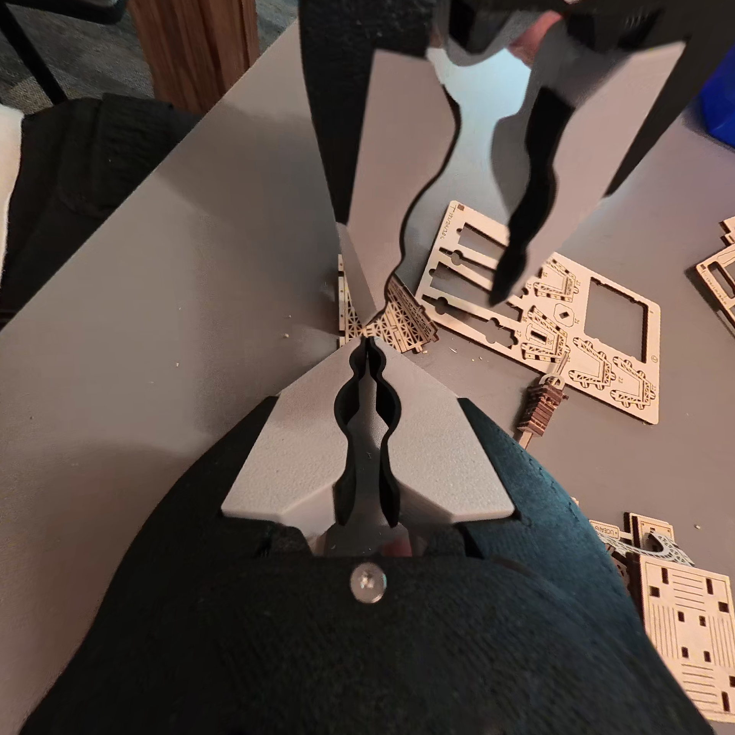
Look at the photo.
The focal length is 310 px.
The depth of the cut-out wooden sheet at (558, 317) is 19 centimeters.
The point at (285, 262) and the point at (653, 43) sit about 14 centimeters from each other.
The photo places the point at (376, 41) at a depth of 6 centimeters.
